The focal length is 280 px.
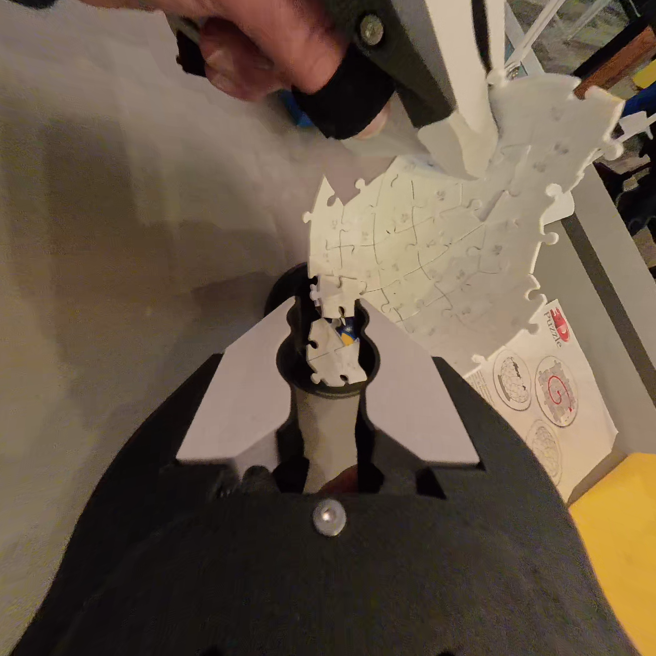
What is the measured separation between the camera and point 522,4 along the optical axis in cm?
242.5

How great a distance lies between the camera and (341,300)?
0.163m

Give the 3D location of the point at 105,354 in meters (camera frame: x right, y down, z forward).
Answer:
(-0.103, 0.012, 0.128)

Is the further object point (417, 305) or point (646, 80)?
point (646, 80)

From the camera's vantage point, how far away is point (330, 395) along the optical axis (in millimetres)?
164

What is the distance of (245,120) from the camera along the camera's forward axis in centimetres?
18.9

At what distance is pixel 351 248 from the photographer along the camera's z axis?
0.525 feet

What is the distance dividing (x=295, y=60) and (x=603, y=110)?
9.7cm

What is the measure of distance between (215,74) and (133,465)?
15.2cm

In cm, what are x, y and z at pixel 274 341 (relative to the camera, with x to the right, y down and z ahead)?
(-1.9, 0.5, 10.0)

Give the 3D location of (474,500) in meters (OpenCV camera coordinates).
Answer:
(0.030, 0.035, 0.056)

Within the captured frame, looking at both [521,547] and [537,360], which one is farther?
[537,360]

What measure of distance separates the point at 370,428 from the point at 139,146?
0.639 feet

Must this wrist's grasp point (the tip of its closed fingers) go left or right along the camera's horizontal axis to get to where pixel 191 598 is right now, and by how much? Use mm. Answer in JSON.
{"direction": "left", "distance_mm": 21}

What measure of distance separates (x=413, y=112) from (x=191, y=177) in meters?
0.133

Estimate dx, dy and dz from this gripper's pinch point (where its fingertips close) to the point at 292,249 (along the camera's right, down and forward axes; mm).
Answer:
(-24, -37, 28)

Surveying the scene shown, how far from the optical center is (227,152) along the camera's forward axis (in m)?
0.178

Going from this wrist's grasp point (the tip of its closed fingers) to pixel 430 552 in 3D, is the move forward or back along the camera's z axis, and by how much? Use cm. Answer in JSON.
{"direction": "back", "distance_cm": 10.7}

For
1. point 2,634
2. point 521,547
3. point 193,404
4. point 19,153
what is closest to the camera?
point 521,547

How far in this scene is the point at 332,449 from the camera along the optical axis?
0.528ft

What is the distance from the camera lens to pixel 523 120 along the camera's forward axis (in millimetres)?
105

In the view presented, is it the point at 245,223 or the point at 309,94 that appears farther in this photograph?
the point at 245,223

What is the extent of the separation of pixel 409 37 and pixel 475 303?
12.1cm

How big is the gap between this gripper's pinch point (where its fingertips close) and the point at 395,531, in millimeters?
117

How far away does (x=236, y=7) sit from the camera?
0.075 metres

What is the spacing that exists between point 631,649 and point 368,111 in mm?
136

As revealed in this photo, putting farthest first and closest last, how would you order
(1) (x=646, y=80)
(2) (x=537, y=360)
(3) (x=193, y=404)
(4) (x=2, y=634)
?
1. (1) (x=646, y=80)
2. (2) (x=537, y=360)
3. (4) (x=2, y=634)
4. (3) (x=193, y=404)
